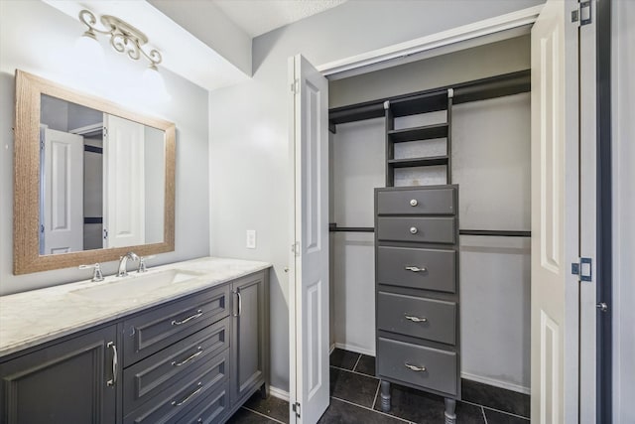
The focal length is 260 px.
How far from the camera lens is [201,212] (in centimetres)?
200

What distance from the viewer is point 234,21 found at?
1688 mm

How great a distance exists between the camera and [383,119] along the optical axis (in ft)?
7.02

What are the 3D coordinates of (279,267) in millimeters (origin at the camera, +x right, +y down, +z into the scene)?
(-263, 383, 1787)

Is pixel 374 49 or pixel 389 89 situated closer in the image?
pixel 374 49

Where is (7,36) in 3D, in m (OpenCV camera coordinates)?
(-1.31, -0.74, 1.10)

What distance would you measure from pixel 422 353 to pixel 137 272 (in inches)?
68.5

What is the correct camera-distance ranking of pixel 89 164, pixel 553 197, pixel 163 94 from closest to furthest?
pixel 553 197
pixel 89 164
pixel 163 94

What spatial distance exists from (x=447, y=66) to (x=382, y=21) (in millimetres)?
748

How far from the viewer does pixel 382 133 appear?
217 centimetres

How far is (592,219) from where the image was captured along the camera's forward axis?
87cm

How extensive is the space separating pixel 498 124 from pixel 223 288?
2.08 metres

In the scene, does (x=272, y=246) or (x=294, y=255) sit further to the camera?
(x=272, y=246)

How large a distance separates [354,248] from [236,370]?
126cm

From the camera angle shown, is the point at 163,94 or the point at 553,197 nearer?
the point at 553,197

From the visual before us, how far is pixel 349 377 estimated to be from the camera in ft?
6.41

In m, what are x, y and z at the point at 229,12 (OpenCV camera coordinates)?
(-0.55, -1.24, 1.61)

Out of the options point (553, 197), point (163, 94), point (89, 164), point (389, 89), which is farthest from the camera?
point (389, 89)

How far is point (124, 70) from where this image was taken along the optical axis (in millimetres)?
1520

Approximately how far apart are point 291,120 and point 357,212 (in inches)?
45.0

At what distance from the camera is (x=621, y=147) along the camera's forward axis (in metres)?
0.88

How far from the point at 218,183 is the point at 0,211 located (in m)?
1.11

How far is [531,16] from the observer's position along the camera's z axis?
45.6 inches
